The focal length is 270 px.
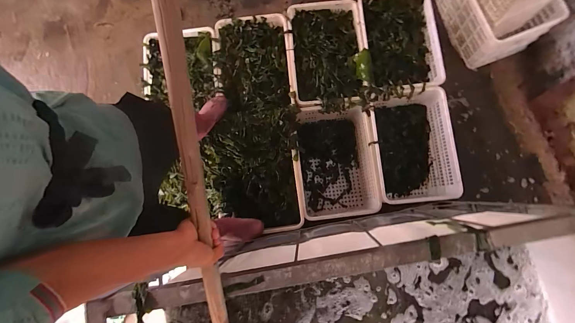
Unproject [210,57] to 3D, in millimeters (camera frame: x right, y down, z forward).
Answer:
(-372, -506, 1341)

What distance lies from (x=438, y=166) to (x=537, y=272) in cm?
66.1

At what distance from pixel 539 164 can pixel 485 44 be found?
2.427 feet

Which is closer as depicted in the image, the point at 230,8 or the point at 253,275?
the point at 253,275

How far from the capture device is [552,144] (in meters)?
1.455

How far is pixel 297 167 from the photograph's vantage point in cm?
127.7

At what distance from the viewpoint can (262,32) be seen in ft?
4.442

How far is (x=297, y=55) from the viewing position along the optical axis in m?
1.325

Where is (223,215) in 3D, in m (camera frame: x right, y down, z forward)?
(-0.285, 0.243, 1.250)

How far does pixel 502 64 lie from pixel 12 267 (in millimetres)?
2083

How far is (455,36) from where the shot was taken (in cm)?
157.7

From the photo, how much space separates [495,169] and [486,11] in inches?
32.30

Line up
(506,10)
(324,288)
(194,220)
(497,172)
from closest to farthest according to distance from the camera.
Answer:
(194,220)
(324,288)
(506,10)
(497,172)

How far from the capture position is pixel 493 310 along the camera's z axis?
2.694 feet

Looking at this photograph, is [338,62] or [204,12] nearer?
[338,62]

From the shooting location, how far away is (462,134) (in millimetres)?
1537

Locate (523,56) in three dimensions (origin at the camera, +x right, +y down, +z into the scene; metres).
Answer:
(1.374, -0.610, 1.540)

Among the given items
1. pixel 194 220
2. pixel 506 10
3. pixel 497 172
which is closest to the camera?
pixel 194 220

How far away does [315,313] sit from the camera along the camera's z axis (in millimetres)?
856

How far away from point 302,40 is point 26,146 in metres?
1.226

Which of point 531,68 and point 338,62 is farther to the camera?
point 531,68

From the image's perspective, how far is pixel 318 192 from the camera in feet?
4.908

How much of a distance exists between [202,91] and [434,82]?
1.101 metres
